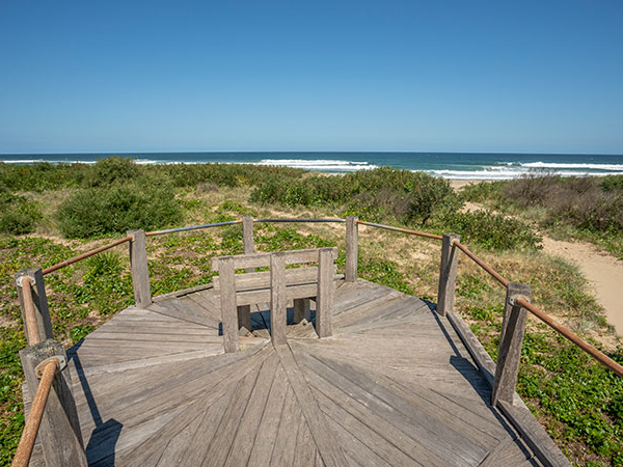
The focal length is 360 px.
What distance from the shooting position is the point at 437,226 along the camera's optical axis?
42.5 feet

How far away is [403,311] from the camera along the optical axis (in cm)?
509

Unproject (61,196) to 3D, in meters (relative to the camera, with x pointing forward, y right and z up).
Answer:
(16.55, -11.41, 1.69)

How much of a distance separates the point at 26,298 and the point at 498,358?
3.95 metres

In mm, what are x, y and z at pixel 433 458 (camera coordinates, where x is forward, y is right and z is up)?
(2608, 905, -1662)

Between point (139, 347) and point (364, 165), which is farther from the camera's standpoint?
point (364, 165)

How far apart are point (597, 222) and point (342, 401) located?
15073mm

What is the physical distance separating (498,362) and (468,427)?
0.60 meters

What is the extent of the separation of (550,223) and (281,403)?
49.8 feet

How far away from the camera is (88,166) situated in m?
21.2

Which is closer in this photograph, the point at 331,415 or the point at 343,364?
the point at 331,415

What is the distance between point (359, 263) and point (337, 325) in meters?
4.51

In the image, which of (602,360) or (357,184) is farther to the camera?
(357,184)

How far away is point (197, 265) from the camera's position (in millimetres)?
9006

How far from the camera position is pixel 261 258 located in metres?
3.80

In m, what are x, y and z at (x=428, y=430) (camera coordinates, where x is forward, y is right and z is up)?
(2.88, 0.96, -1.61)

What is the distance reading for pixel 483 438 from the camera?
280 centimetres

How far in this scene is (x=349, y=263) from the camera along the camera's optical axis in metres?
6.11

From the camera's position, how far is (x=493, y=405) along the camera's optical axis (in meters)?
3.13

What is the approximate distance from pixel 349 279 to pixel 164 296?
3.01m

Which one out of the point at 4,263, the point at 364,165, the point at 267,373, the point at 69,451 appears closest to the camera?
the point at 69,451

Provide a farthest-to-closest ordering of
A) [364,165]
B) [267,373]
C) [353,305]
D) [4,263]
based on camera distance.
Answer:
[364,165], [4,263], [353,305], [267,373]

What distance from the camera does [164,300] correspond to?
5491mm
